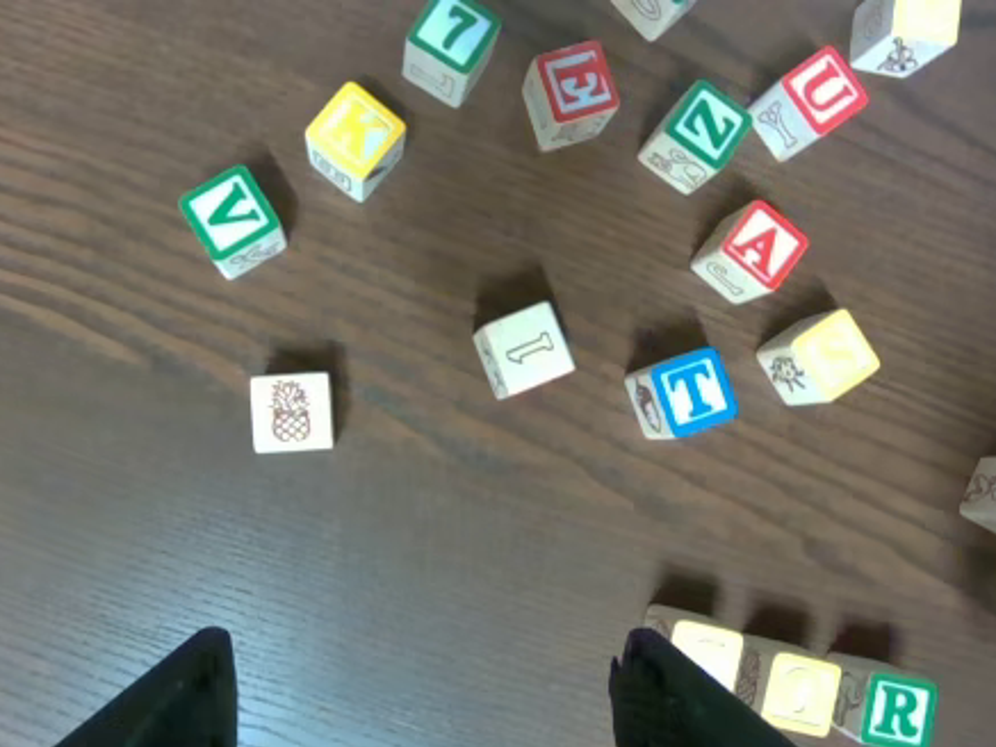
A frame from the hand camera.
Looking at this frame, should the TCP go left to align with the plain-topped cube seen at 518,342? Reply YES or NO.
NO.
Looking at this frame, should the TCP go left to align with the yellow-topped cube seen at 356,133? Reply YES or NO.
YES.
If the gripper moves 110 mm in the direction it points, is it still short of the yellow-topped cube seen at 356,133, or not? Reply YES or NO.
YES.
